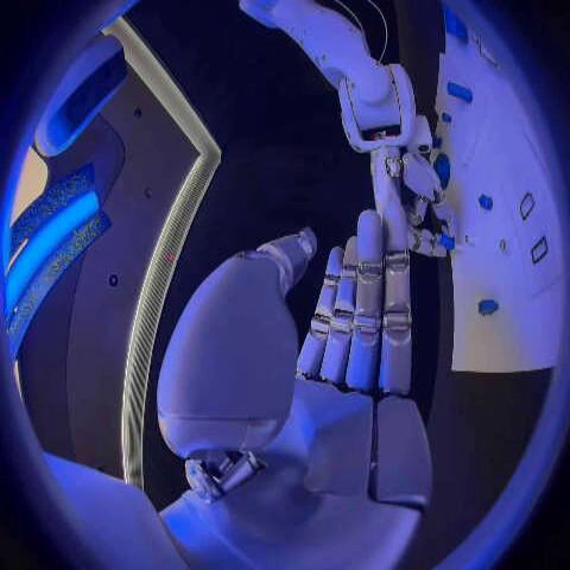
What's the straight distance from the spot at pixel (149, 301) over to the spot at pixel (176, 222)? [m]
0.57 meters

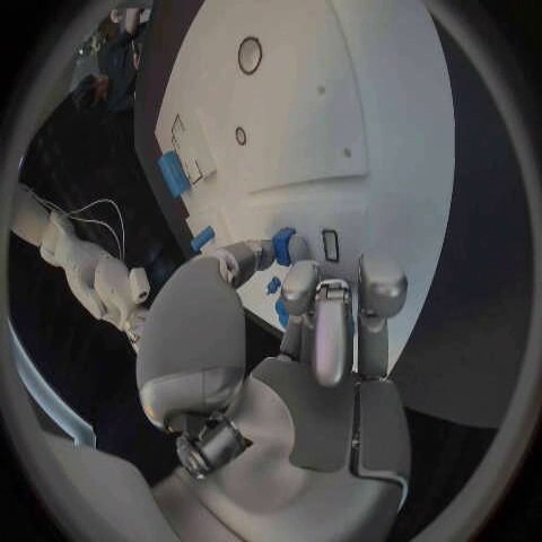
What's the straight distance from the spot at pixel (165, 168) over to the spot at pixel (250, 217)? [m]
0.16 meters

